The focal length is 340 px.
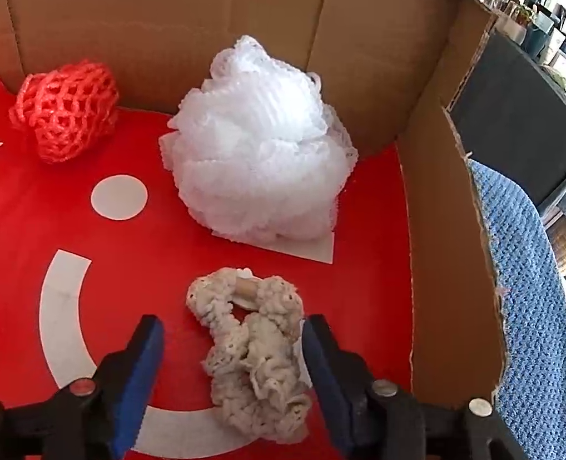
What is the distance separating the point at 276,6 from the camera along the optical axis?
15.2cm

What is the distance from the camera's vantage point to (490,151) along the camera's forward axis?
86.4 centimetres

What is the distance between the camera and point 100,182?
0.171 metres

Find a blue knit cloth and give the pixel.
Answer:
(531, 324)

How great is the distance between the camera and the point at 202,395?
12.5cm

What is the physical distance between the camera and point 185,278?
15.4 cm

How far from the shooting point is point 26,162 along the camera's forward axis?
16.8 centimetres

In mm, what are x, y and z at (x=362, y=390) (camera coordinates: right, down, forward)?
(22, 41, 80)

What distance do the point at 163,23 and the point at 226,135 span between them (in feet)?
0.319

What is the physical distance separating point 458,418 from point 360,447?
30 mm

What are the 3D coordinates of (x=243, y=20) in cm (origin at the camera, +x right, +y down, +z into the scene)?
(-1.7, -11.4, 16.0)

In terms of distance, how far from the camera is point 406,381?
124 millimetres

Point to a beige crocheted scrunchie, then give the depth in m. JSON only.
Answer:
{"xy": [253, 366], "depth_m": 0.113}

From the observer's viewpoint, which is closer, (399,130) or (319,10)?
(319,10)

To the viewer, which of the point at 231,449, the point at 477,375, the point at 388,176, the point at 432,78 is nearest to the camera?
the point at 477,375

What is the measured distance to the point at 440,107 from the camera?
6.10 inches

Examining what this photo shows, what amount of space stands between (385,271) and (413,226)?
0.088 feet

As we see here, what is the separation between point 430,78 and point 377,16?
4.6cm

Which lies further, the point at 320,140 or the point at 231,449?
the point at 320,140
